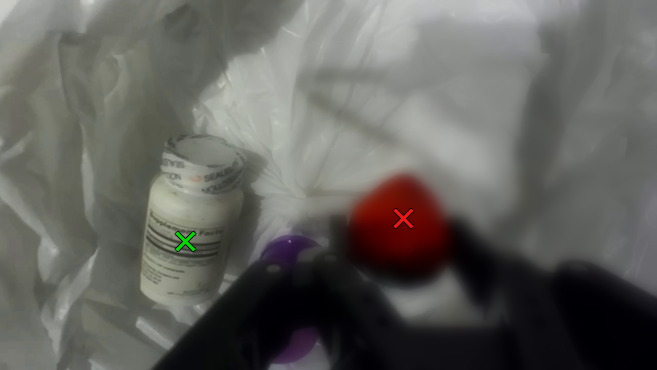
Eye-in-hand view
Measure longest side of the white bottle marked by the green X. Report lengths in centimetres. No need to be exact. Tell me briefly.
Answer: Roughly 9 centimetres.
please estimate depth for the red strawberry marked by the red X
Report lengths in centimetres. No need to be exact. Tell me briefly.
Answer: Depth: 15 centimetres.
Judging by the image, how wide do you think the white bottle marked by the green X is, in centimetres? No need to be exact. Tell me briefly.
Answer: Somewhere near 4 centimetres.
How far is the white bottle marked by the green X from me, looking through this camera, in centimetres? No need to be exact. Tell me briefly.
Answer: That's 18 centimetres.
